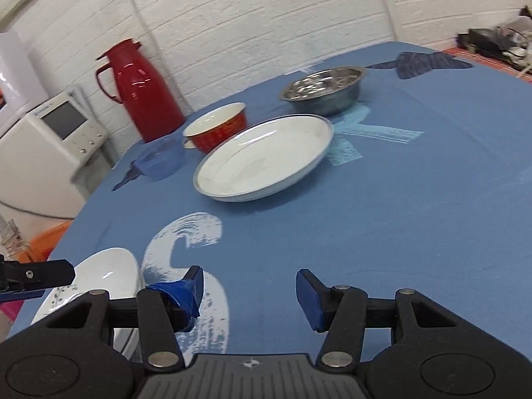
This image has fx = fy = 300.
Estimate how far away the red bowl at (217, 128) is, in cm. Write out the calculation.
True size ~ 10.0 cm
Opposite edges: (191, 143), (244, 108)
Size in the image = sqrt((244 - 191)**2 + (143 - 108)**2) = 64 px
Depth = focal length * true size / size in the image = 300 * 10.0 / 64 = 46.9 cm
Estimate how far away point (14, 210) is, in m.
0.746
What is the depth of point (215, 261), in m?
0.277
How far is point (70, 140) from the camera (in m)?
0.696
